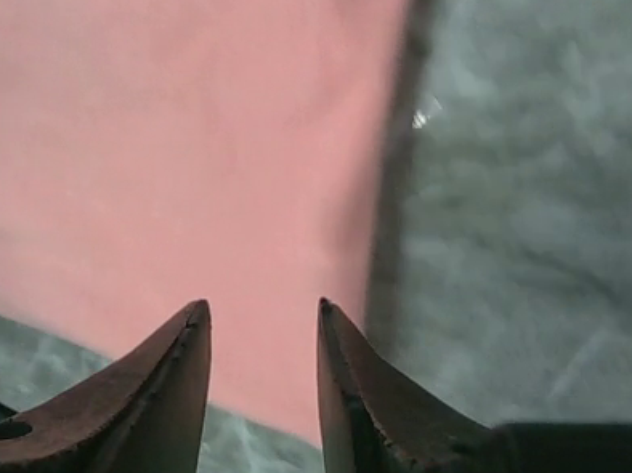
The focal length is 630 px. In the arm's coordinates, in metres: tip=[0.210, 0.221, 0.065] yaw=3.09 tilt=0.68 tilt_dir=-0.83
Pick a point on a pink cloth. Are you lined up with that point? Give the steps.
Pink cloth: at (119, 68)
Spot straight below the gripper: (345, 247)
Offset right in the image: about -0.076 m
Offset up in the image: about 0.047 m
Image right, in the arm's axes = (cos(yaw), sin(yaw)) = (cos(3.09), sin(3.09)) = (-0.999, 0.052)
Image up, in the arm's axes = (-sin(yaw), cos(yaw)) = (-0.052, -0.999)
Move = offset right * image right + offset up * image up = -0.076 * (-0.999, 0.052) + 0.047 * (-0.052, -0.999) = (0.073, -0.051) m
Goal = tip + move = (0.210, 0.221) + (0.073, -0.051) = (0.283, 0.170) m
Distance to move = sqrt(0.073^2 + (-0.051)^2) = 0.089 m
Lined up (within 0.02 m)? 0.089 >= 0.02, so no
